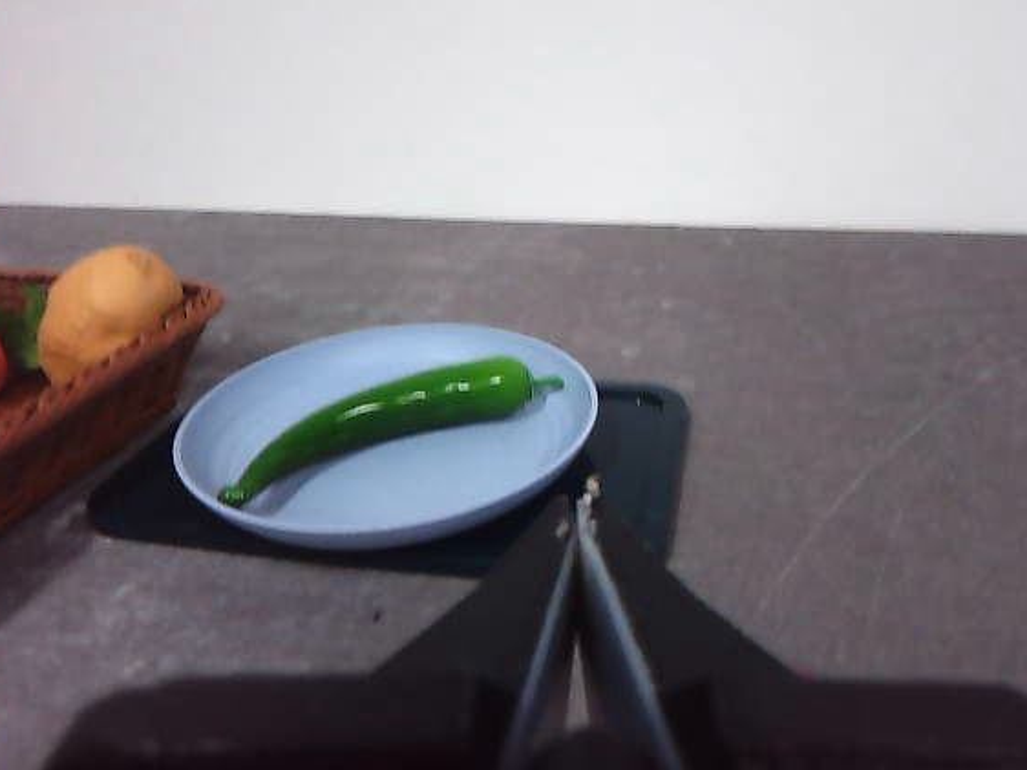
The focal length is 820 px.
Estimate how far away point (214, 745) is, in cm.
5.3
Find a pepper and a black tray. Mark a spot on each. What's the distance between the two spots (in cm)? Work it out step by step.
Pepper: at (390, 419), depth ≈ 40.6 cm
Black tray: at (645, 454), depth ≈ 41.0 cm
Gap across the image ≈ 12.8 cm
Depth gap = 41.0 - 40.6 = 0.4 cm
Straight-line distance = sqrt(gap across the image^2 + depth gap^2) = sqrt(12.8^2 + 0.4^2) = 12.8 cm
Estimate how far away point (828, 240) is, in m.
0.70
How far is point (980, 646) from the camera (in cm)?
29.6
